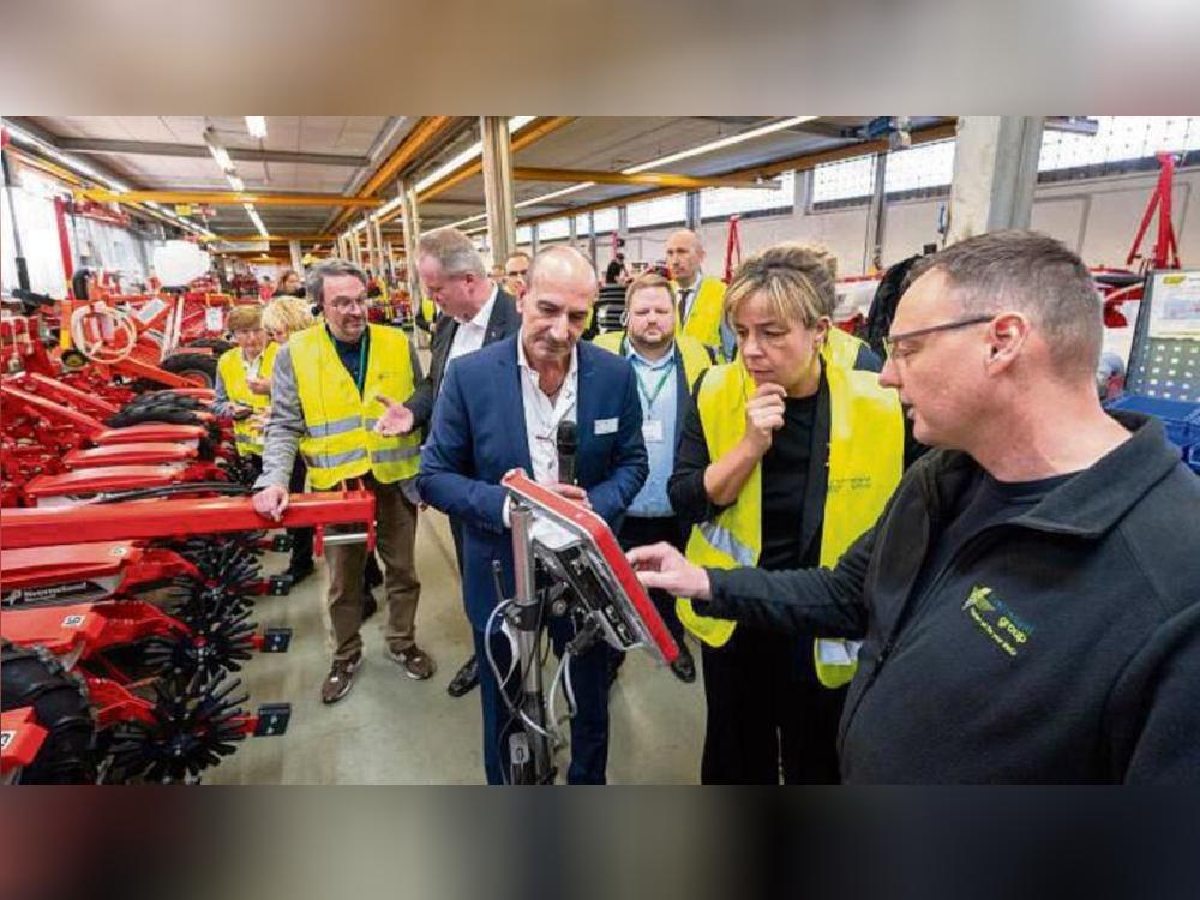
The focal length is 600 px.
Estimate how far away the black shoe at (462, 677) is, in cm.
252.3
